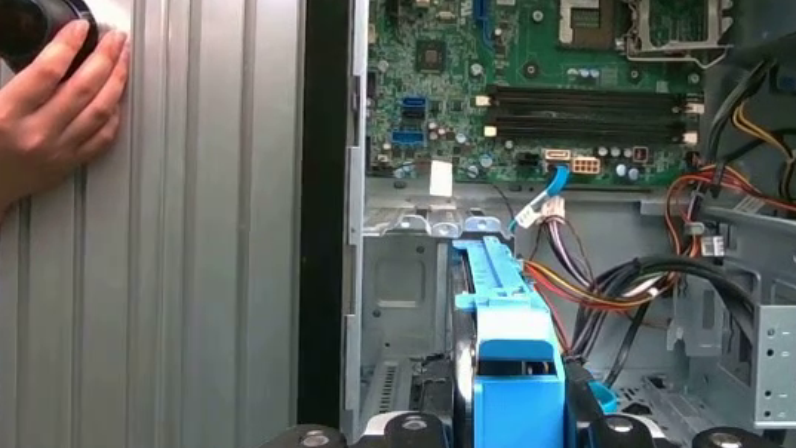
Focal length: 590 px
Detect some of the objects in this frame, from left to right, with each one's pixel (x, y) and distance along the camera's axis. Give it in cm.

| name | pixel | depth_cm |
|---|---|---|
| black RAM slot | [556, 100] | 41.6 |
| black cable bundle | [614, 284] | 38.5 |
| black RAM slot | [638, 117] | 42.0 |
| black RAM slot | [642, 131] | 42.0 |
| black cable bundle | [753, 80] | 41.1 |

